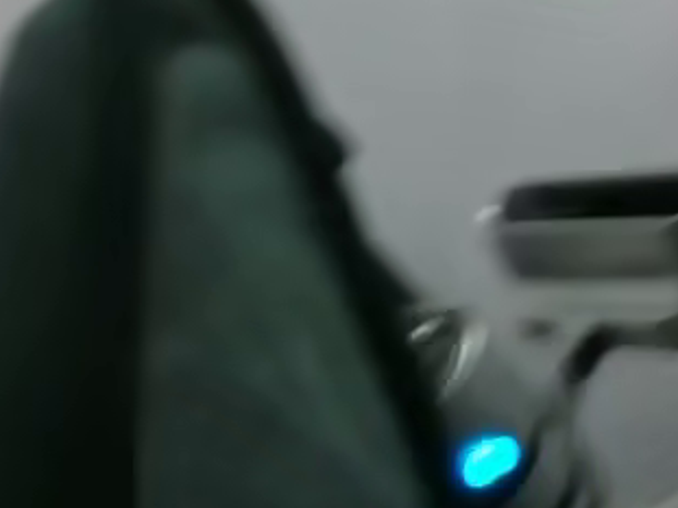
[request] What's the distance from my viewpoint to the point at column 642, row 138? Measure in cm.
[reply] Approx. 80.3 cm.
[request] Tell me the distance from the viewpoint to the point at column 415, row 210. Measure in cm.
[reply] Approx. 80.6 cm.
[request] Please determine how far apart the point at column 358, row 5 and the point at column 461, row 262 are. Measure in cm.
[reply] Approx. 16.9 cm.
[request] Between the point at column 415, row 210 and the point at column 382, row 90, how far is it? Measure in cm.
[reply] Approx. 7.6 cm.
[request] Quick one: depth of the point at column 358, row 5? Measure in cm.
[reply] Approx. 82.7 cm.
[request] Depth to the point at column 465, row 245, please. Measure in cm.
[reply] Approx. 79.5 cm.
